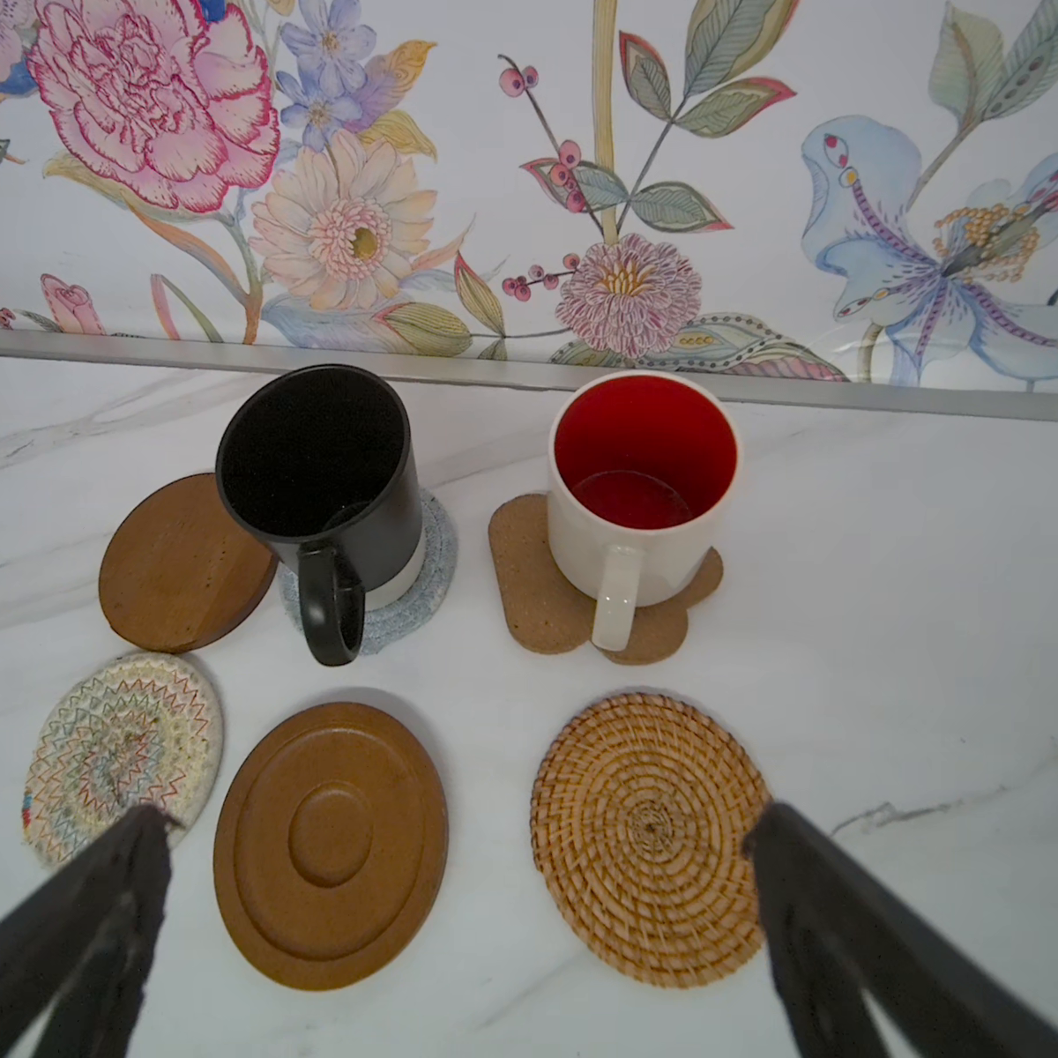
Panning which way, left or right, would carry the black mug out of view before it ever reaches the centre?
right
Compared with panning left, does panning the camera right carry more or less chance of the free brown coaster at column 331, row 824 blocking the middle of the view?
less
Suppose the image is cut down the middle and the two halves trade places. Would the free brown coaster at column 331, row 824 then sit in the right-hand half?
yes
For the slowest grab of the black mug, should the gripper parked at the right or left edge of the picture be used?
right
